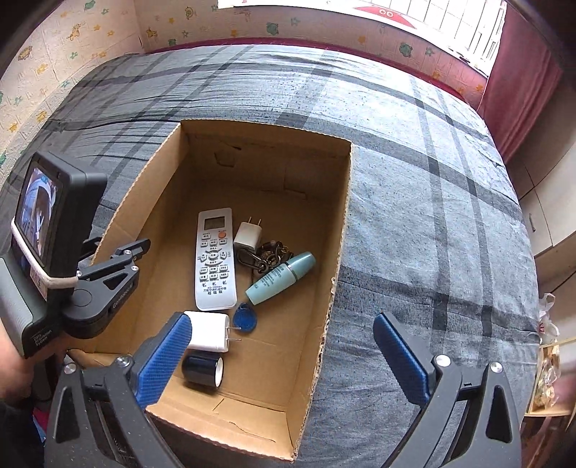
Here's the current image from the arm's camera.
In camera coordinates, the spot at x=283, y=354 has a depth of 23cm.
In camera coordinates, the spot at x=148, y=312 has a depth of 24cm.
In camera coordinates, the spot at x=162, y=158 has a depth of 21cm.
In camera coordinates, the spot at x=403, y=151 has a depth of 37cm.
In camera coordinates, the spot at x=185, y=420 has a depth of 11cm.
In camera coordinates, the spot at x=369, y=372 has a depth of 22cm.
